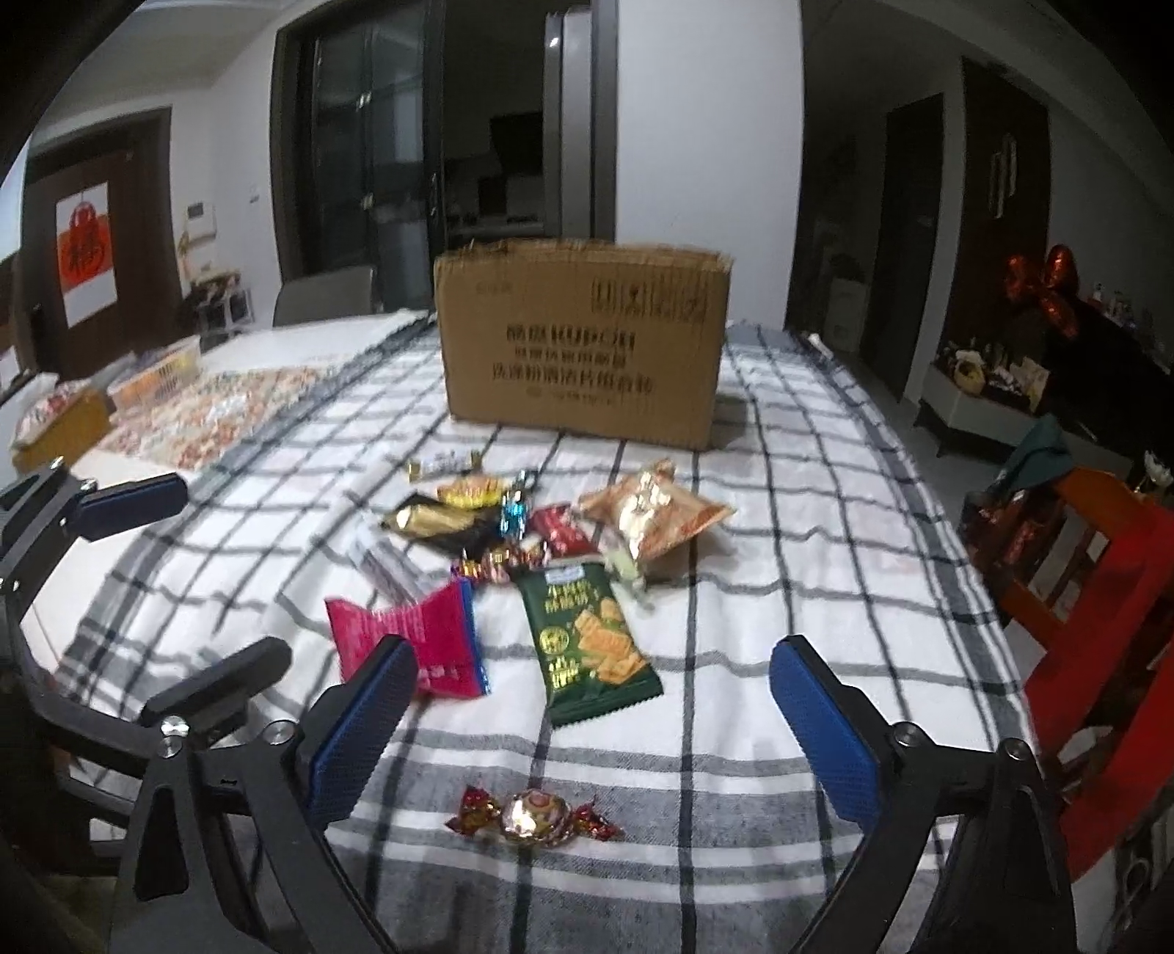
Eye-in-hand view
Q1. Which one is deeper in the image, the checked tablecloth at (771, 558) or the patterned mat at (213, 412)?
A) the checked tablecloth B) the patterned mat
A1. B) the patterned mat

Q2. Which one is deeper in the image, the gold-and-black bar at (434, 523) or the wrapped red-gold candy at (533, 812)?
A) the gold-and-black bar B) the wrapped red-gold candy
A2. A) the gold-and-black bar

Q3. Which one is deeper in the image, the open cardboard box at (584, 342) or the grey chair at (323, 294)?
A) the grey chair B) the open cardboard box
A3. A) the grey chair

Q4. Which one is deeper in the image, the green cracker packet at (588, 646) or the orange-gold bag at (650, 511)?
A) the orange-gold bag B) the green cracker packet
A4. A) the orange-gold bag

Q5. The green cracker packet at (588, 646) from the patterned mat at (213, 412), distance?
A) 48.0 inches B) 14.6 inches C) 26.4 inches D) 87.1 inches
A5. C) 26.4 inches

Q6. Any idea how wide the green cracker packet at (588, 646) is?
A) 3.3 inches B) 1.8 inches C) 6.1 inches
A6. B) 1.8 inches

